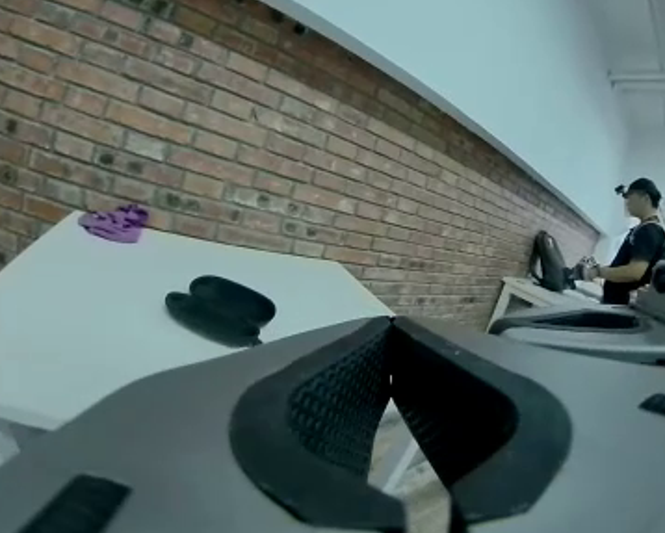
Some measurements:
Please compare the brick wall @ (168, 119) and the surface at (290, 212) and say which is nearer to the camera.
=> brick wall @ (168, 119)
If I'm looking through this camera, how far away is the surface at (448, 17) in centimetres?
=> 63.9
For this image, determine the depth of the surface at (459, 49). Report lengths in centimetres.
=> 70.9
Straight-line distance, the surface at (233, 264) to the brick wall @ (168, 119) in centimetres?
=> 41.3
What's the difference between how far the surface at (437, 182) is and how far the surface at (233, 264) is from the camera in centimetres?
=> 35.7
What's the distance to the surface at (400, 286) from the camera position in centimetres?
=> 123.3
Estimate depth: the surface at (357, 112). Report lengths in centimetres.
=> 82.2
